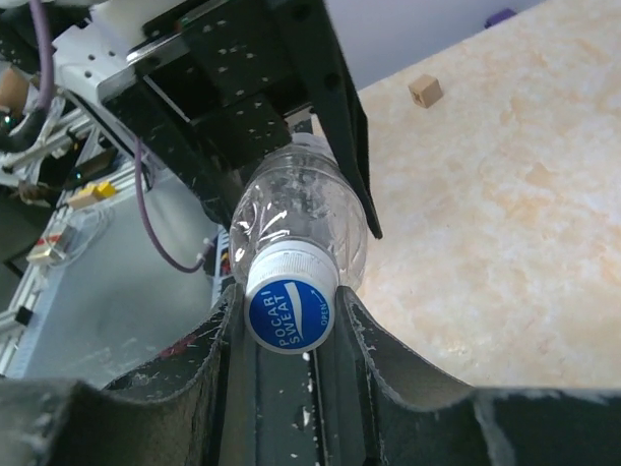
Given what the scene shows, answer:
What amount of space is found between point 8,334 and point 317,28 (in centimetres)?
80.7

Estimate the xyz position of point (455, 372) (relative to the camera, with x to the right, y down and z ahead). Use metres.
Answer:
(0.126, 0.121, 0.380)

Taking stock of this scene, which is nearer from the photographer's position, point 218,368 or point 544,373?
point 218,368

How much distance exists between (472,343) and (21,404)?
40.2 centimetres

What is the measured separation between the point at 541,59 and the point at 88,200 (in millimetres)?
855

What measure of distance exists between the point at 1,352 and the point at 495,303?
0.770m

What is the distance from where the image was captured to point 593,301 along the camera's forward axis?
1.197ft

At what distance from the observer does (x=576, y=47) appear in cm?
56.2

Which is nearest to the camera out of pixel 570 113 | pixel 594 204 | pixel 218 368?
pixel 218 368

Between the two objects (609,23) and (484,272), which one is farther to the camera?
(609,23)

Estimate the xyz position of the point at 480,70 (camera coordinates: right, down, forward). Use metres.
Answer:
(0.239, -0.229, 0.620)

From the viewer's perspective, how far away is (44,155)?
4.322ft

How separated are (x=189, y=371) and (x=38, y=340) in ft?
2.479

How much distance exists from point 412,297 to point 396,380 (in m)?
0.383

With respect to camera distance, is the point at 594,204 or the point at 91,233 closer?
the point at 594,204

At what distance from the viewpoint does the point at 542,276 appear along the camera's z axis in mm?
398

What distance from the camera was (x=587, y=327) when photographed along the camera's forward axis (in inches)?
13.97

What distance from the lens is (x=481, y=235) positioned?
1.488 feet

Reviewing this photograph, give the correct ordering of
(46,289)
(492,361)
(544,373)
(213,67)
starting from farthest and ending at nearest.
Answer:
(46,289), (492,361), (544,373), (213,67)

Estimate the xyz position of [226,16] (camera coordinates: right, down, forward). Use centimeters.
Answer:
(-3.5, -8.9, 18.1)

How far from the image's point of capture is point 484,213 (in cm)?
46.9

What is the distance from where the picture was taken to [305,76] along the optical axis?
0.192 m

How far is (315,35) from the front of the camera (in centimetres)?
18.2
